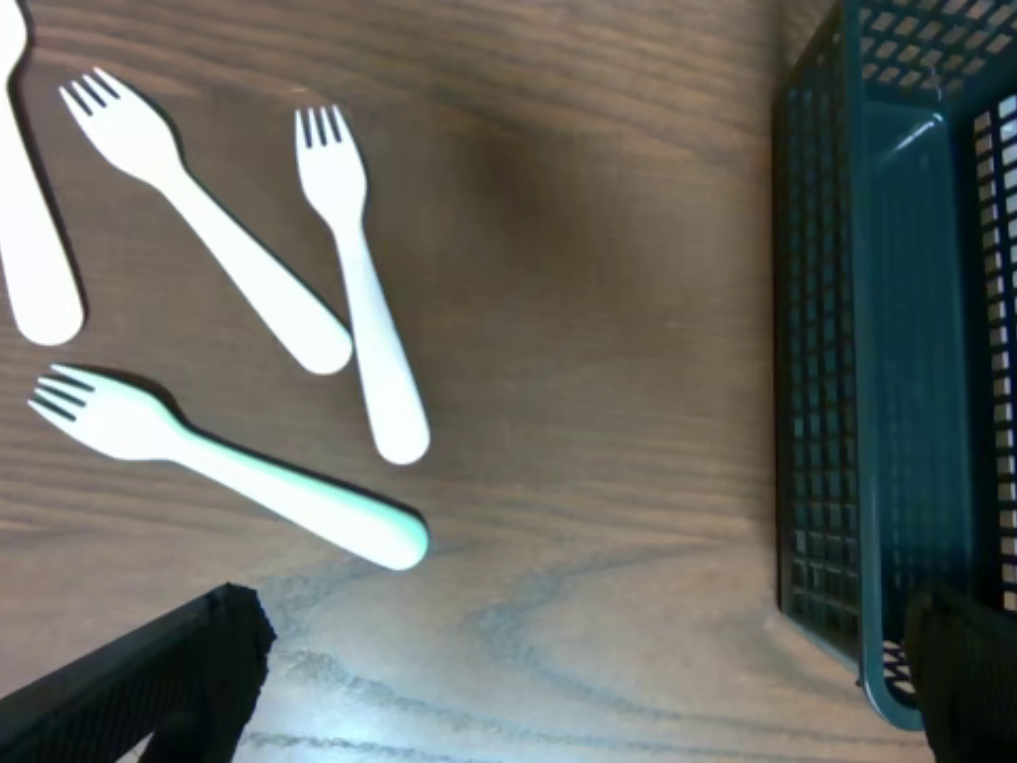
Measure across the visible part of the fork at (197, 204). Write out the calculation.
Physical span ≈ 15.7 cm
Edges: (79, 80), (346, 361)
Span in the image = sqrt((346 - 79)^2 + (361 - 80)^2) = 388 px
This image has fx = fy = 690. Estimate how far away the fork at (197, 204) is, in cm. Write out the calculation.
Distance from the camera = focal length * physical span / span in the image = 690 * 15.7 / 388 = 27.9 cm
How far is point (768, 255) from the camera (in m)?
0.332
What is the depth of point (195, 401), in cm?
26.8
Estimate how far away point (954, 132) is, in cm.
35.3
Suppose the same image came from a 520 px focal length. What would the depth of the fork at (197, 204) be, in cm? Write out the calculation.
Distance from the camera = focal length * physical span / span in the image = 520 * 15.7 / 388 = 21.0 cm
